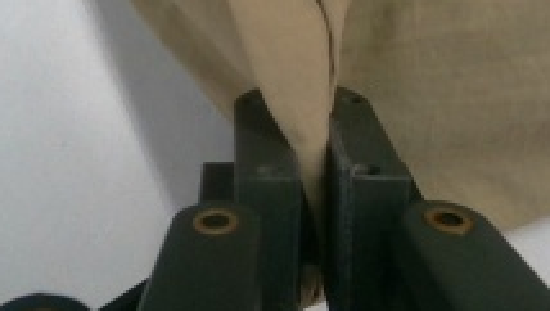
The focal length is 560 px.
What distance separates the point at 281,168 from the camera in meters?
0.081

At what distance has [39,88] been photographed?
135mm

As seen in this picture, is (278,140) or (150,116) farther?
(150,116)

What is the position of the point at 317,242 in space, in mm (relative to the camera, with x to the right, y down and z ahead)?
(7, 13, 90)

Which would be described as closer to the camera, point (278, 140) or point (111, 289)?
point (278, 140)

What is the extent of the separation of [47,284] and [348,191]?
7.9cm

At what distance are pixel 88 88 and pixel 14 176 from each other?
2.7 centimetres

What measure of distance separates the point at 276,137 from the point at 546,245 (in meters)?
0.071

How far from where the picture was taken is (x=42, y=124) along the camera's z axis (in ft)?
0.435

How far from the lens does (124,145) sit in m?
0.133

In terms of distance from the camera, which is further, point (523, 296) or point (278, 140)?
point (278, 140)

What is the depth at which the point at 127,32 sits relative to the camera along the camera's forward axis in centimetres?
14.1

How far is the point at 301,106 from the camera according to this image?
0.089m

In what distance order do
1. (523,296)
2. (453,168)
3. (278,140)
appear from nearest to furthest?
(523,296), (278,140), (453,168)

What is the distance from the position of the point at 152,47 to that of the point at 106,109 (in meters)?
0.020

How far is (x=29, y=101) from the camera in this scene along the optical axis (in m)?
0.134

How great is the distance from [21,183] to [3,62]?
0.105 ft

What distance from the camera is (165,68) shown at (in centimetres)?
13.9

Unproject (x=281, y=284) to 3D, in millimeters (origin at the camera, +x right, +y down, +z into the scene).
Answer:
(1, 18, 80)

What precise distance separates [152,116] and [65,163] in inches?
0.91

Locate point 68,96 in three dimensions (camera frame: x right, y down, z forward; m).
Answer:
(-0.051, -0.015, 0.135)

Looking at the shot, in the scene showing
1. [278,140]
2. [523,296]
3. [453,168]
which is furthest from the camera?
[453,168]

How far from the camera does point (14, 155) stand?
0.130m
